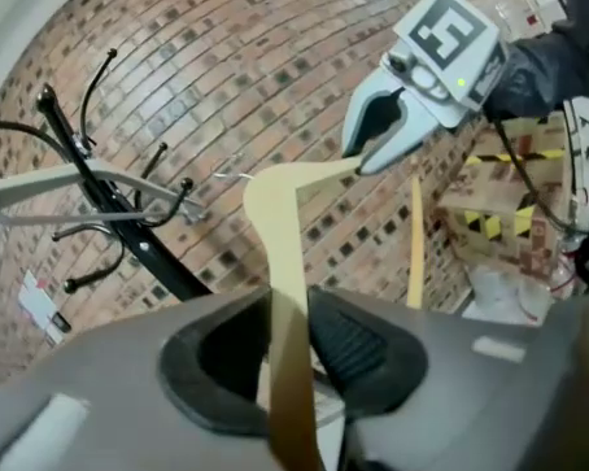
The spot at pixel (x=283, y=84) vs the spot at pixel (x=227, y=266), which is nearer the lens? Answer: the spot at pixel (x=283, y=84)
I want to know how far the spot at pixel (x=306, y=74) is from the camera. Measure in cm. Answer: 44.9 centimeters
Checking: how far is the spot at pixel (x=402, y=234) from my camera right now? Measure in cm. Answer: 68.4 centimeters
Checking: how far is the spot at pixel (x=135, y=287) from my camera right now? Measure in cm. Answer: 54.7 centimeters
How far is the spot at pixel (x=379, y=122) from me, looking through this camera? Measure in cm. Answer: 20.9 centimeters
